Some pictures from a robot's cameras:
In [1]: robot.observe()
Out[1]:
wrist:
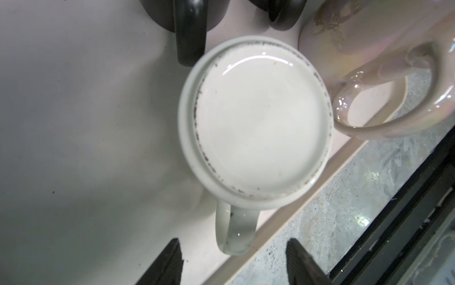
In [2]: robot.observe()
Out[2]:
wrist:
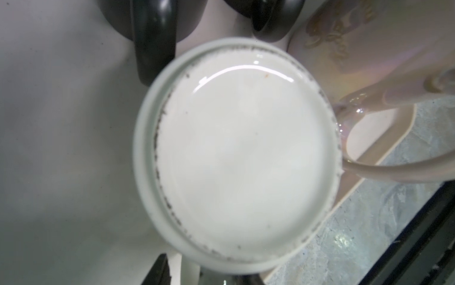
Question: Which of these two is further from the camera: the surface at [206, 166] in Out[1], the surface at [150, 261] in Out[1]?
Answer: The surface at [150, 261] in Out[1].

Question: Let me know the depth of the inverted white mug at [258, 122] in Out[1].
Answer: Approx. 9.1 centimeters.

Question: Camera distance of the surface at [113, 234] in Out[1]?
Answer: Approx. 14.9 centimeters.

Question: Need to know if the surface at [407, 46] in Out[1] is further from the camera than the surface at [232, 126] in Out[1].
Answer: Yes.

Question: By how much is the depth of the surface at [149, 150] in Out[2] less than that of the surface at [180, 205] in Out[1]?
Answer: 9.8 centimeters.

